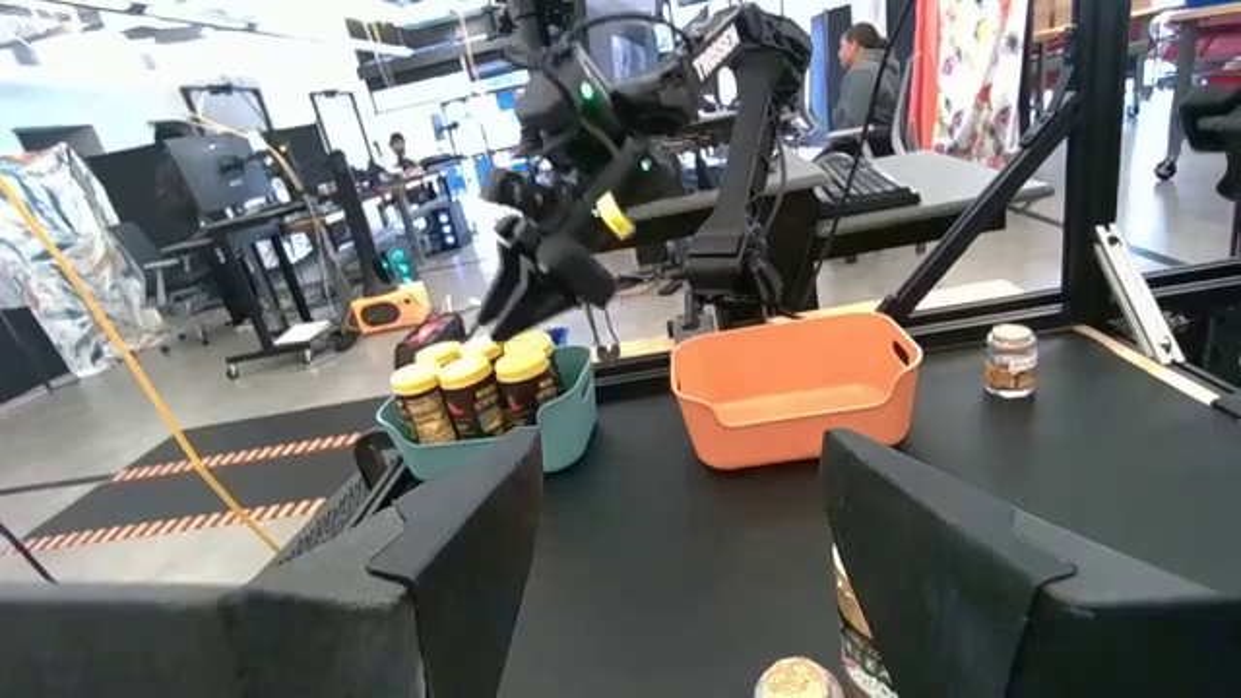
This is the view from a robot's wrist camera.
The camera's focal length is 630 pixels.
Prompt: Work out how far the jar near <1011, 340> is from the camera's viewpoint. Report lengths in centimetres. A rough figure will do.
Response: Its depth is about 56 cm.

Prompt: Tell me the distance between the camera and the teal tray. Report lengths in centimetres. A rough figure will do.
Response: The teal tray sits about 59 cm away.

